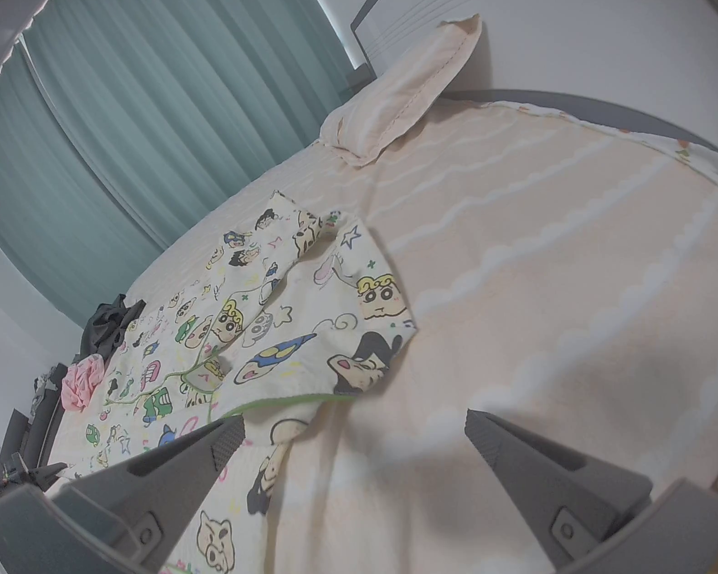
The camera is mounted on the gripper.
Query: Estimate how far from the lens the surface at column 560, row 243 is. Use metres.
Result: 0.143
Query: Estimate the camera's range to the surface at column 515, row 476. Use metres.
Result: 0.050
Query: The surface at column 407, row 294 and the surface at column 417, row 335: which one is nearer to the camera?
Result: surface at column 417, row 335
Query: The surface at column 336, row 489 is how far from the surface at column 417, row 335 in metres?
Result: 0.102
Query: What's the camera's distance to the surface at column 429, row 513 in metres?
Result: 0.078
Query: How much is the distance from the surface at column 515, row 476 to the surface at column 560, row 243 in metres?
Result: 0.163
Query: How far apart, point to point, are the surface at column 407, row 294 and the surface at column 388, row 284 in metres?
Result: 0.016
